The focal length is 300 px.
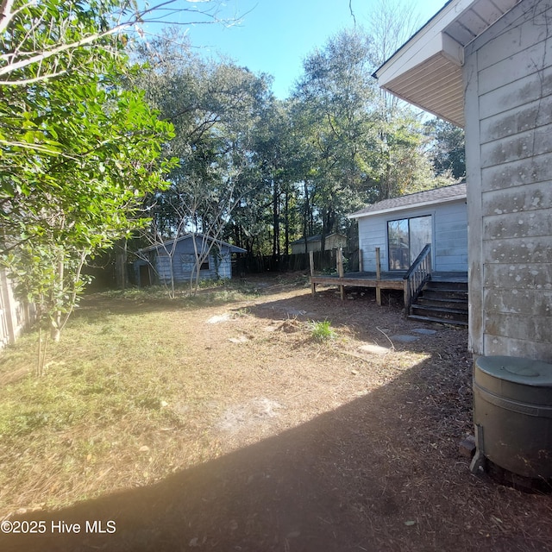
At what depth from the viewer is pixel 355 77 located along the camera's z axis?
16219 millimetres

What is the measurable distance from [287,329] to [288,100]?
54.5 feet

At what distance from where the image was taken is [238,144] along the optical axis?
1524cm

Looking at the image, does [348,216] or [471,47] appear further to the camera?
[348,216]

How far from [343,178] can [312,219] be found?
34.8 feet

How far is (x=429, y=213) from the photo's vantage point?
9.54 metres

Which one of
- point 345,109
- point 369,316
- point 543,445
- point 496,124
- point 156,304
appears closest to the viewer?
point 543,445

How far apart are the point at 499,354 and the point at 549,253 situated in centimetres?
89

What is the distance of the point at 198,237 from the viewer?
1841 centimetres

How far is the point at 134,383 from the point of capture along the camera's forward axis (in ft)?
12.7

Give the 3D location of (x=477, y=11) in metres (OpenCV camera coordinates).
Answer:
(1.61, -2.12, 2.38)

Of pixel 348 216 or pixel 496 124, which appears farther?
pixel 348 216

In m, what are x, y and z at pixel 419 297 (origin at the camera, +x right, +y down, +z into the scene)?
(3.74, 0.55, 7.73)

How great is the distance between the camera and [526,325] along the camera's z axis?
2.30 m

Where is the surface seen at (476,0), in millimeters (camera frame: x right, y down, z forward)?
(1545, -2123, 2287)

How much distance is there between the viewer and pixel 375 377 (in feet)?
12.9

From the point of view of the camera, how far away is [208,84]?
13.7 metres

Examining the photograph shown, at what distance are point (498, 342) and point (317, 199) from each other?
19.7 m

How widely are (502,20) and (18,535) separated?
4.91m

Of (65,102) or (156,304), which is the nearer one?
(65,102)

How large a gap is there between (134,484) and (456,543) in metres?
2.06

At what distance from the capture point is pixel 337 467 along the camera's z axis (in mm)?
2248

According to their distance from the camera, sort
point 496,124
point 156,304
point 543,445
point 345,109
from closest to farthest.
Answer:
point 543,445
point 496,124
point 156,304
point 345,109
